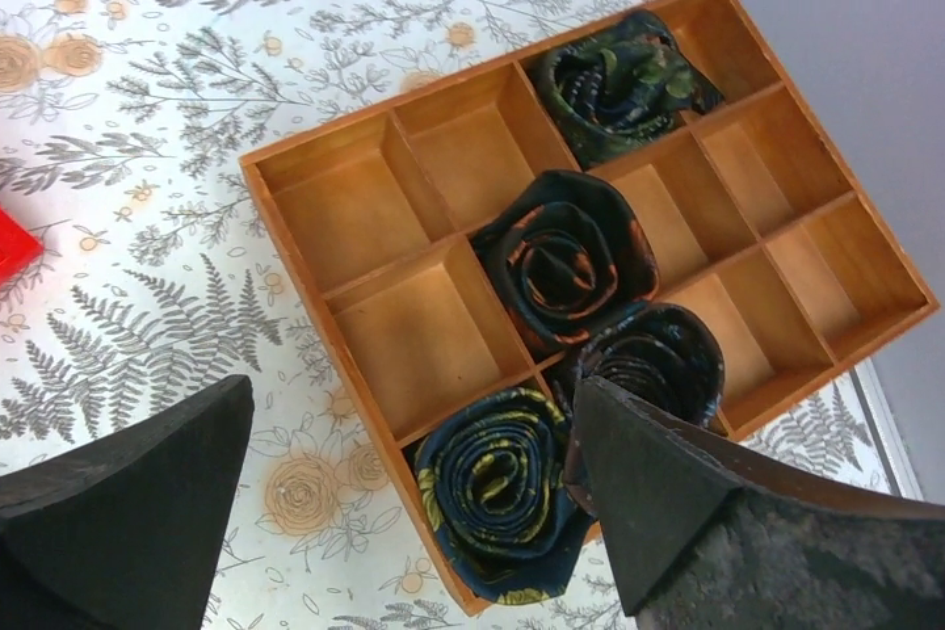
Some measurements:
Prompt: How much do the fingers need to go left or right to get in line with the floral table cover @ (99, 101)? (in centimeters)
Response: Left: 19.4 cm

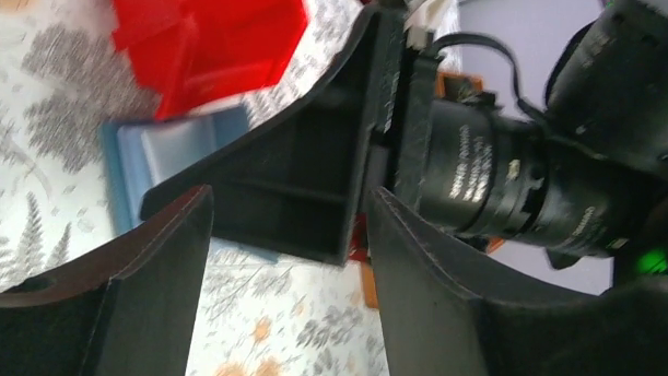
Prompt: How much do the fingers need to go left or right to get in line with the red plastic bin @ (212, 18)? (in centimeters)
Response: Left: 6.7 cm

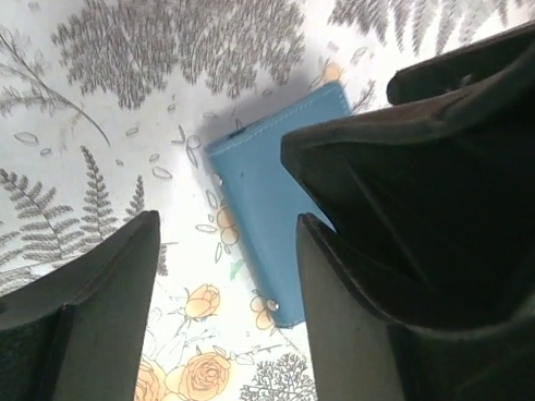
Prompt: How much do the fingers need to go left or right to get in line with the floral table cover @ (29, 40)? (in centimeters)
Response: Left: 8.1 cm

